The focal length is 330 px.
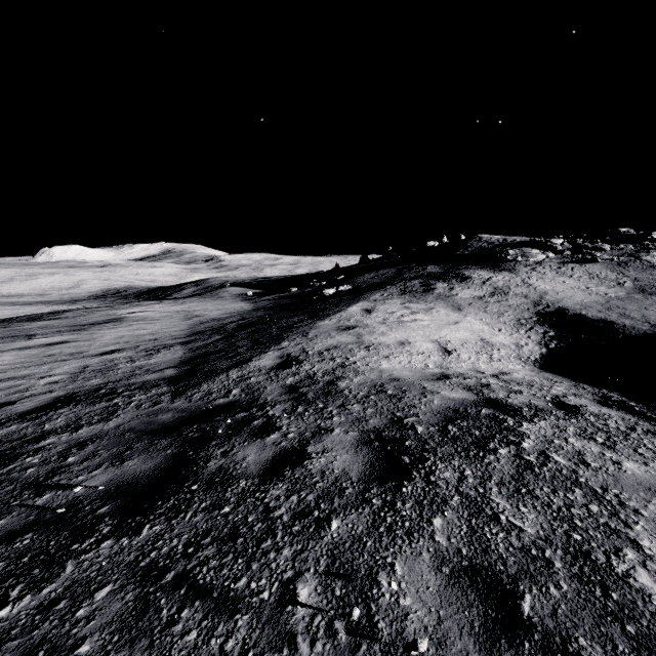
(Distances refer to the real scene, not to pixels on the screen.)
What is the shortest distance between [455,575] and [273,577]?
3.53 feet

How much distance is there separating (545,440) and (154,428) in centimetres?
465

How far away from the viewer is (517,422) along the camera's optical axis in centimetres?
379

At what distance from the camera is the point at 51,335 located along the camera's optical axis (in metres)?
11.9

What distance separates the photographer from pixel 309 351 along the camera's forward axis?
771cm

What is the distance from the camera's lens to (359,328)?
9875 millimetres

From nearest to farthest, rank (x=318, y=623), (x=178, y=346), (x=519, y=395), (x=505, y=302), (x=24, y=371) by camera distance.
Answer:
(x=318, y=623)
(x=519, y=395)
(x=24, y=371)
(x=178, y=346)
(x=505, y=302)

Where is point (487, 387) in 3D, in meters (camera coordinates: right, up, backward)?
(2.69, -1.01, -5.53)

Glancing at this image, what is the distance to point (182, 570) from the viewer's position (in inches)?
81.8

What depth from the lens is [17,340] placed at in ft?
36.1

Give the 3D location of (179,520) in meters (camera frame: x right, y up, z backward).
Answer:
(-1.15, -1.49, -2.54)

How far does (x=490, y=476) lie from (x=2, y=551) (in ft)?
12.4

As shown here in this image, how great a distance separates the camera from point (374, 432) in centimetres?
379

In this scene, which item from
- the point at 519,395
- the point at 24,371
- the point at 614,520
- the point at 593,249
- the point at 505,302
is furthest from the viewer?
the point at 593,249

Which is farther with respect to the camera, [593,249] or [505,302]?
[593,249]

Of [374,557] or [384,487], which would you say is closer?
[374,557]

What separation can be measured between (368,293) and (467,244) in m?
21.1

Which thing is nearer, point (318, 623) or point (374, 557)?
point (318, 623)

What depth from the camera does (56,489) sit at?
3115mm

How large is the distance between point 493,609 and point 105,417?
207 inches

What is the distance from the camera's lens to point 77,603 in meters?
1.91

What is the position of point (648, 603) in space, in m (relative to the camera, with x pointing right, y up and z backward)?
(1.64, -1.41, -1.68)

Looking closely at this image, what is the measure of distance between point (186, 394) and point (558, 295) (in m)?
16.7
